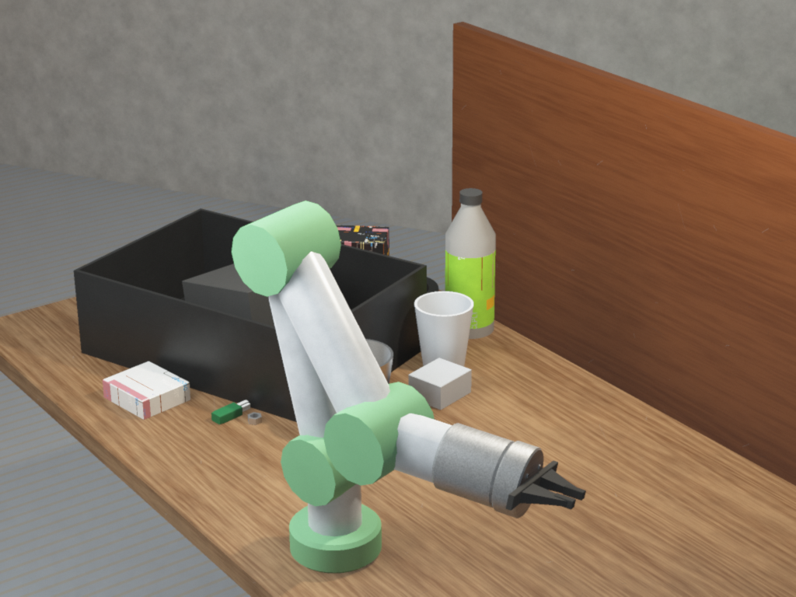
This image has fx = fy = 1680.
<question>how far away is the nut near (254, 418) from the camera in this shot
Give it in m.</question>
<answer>2.05 m</answer>
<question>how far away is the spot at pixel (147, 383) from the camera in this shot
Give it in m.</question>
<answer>2.10 m</answer>
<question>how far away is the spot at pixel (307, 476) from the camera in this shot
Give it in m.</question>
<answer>1.73 m</answer>
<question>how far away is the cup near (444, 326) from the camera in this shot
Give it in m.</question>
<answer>2.13 m</answer>
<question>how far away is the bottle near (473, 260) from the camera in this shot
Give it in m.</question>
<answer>2.22 m</answer>
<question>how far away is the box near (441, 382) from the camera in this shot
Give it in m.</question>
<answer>2.08 m</answer>
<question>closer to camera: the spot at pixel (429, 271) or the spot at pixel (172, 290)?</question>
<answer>the spot at pixel (172, 290)</answer>
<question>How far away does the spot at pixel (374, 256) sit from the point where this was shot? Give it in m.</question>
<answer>2.23 m</answer>
